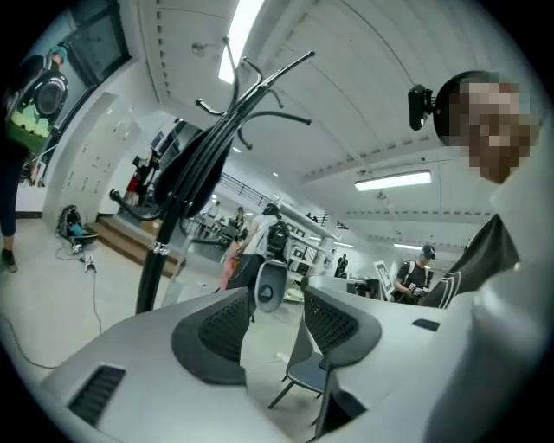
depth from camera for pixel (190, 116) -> 2100 mm.
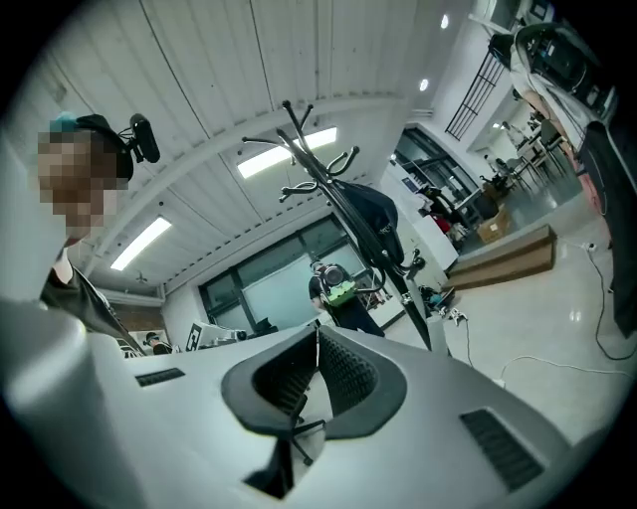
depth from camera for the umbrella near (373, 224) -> 404 mm.
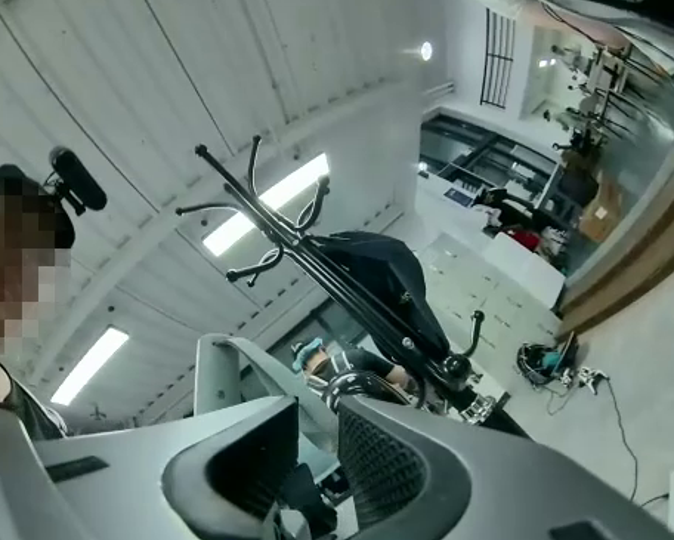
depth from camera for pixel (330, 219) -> 2954 mm.
